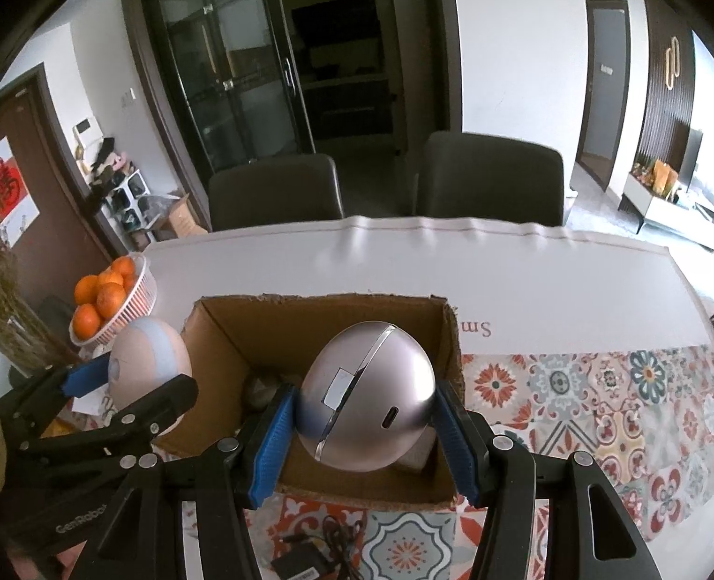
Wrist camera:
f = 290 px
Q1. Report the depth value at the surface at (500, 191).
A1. 24.3 in

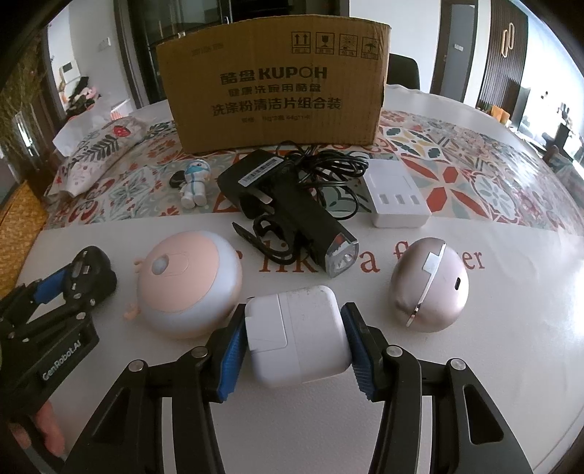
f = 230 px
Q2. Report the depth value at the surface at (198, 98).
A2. 7.1 in

